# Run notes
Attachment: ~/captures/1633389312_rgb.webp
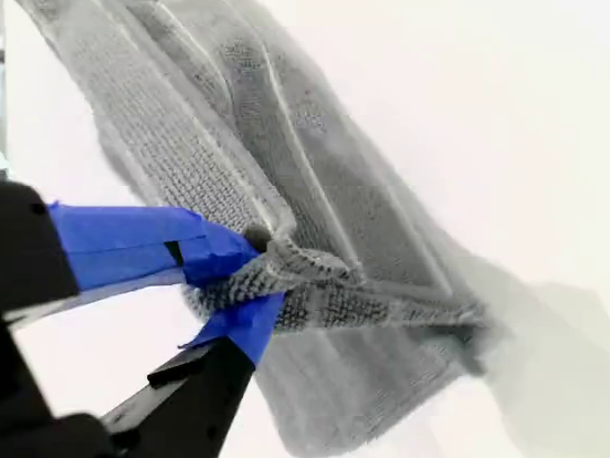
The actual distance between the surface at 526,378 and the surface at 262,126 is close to 0.136 metres.
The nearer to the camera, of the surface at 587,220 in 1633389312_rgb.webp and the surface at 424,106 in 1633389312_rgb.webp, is the surface at 587,220 in 1633389312_rgb.webp.
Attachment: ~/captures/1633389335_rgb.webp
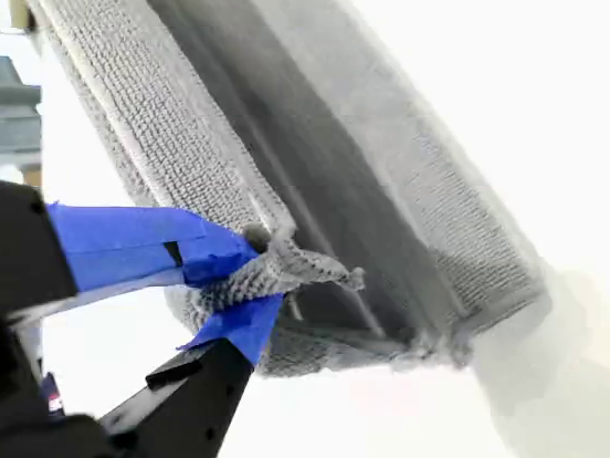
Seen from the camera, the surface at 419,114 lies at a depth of 0.171 metres.
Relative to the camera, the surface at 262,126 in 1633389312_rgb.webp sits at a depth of 0.203 metres.
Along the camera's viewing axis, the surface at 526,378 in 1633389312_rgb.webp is 0.174 metres out.
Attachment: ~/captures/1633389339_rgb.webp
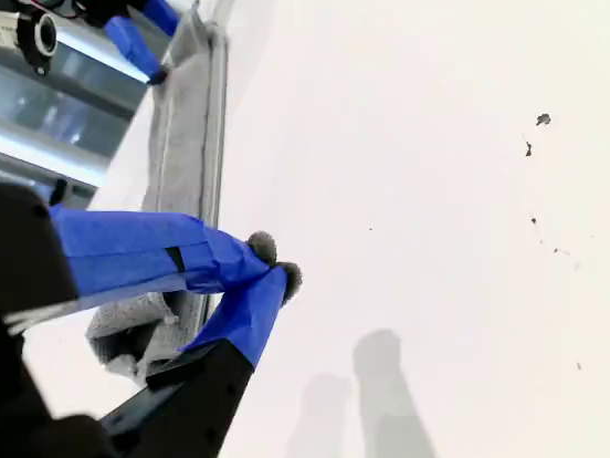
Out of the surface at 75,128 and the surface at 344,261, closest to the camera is the surface at 344,261.
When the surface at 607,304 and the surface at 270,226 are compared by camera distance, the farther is the surface at 270,226.
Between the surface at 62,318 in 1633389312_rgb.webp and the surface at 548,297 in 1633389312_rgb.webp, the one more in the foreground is the surface at 548,297 in 1633389312_rgb.webp.
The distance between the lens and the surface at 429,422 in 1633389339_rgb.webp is 0.128 metres.
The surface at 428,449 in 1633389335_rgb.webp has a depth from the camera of 0.194 metres.
